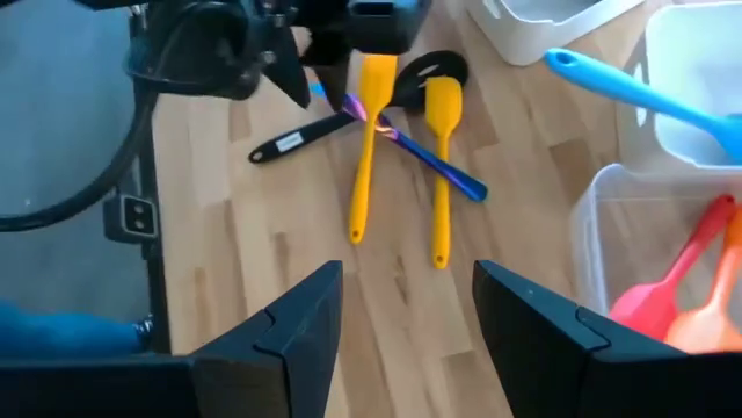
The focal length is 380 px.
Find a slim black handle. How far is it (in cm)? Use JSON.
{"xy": [295, 139], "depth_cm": 42.6}
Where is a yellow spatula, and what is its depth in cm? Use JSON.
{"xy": [444, 99], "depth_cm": 40.5}
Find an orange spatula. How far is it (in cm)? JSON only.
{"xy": [702, 332], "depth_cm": 25.7}
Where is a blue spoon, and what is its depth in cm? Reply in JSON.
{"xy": [588, 73], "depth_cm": 26.7}
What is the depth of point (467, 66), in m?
0.41
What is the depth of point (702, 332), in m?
0.26
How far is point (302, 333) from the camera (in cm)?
6.5
